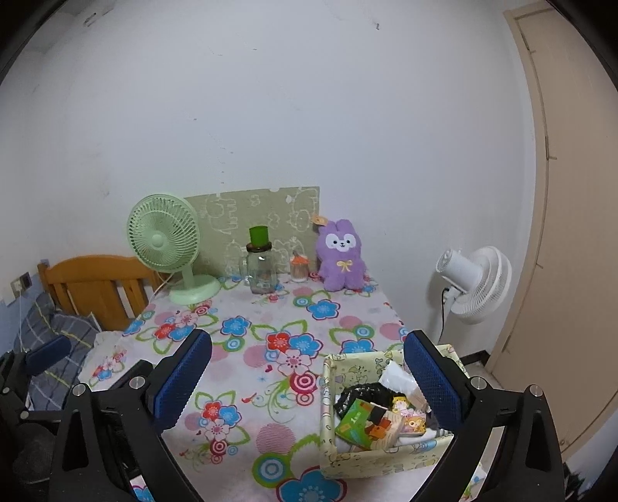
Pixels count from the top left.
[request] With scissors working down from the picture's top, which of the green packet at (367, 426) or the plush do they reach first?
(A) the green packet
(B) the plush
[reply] (B) the plush
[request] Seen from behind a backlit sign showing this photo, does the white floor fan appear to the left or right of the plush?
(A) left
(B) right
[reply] (A) left
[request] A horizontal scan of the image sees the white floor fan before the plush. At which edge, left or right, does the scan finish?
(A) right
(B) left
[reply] (B) left
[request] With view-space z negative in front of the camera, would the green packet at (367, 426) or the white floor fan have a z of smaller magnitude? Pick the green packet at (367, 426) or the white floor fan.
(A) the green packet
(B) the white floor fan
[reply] (A) the green packet
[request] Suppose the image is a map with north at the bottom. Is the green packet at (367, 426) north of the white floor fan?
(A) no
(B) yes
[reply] (B) yes
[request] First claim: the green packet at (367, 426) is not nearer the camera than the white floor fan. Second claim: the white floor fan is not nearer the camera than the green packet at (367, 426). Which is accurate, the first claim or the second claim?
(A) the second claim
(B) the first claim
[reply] (A) the second claim
